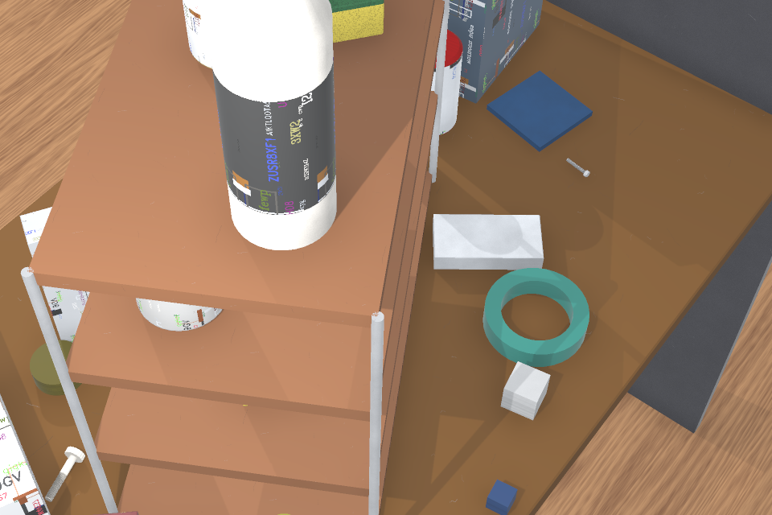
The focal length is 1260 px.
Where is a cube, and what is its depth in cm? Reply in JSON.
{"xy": [525, 390], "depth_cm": 125.3}
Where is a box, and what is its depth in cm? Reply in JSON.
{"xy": [486, 241], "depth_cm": 137.9}
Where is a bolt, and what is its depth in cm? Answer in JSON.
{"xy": [64, 471], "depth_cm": 121.6}
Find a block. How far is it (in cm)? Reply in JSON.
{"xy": [501, 498], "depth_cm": 119.8}
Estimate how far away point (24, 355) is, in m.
1.309
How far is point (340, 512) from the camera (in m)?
1.193
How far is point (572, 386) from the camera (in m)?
1.298
